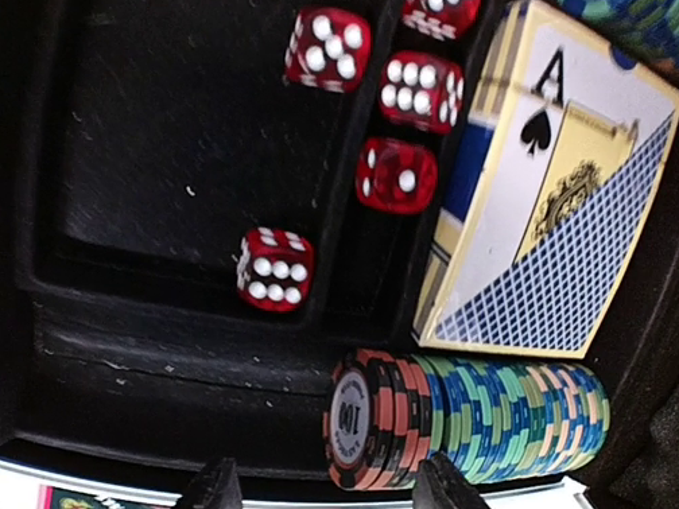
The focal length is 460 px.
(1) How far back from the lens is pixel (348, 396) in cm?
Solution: About 12 centimetres
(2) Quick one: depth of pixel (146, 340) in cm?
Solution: About 12 centimetres
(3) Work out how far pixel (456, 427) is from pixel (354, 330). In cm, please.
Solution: About 4 centimetres
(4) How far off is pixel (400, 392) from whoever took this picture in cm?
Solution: About 11 centimetres
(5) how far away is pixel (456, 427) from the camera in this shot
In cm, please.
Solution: About 11 centimetres
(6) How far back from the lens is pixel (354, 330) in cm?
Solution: About 12 centimetres
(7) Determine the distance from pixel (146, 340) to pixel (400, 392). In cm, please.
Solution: About 7 centimetres
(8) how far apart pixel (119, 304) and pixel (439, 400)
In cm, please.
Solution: About 8 centimetres
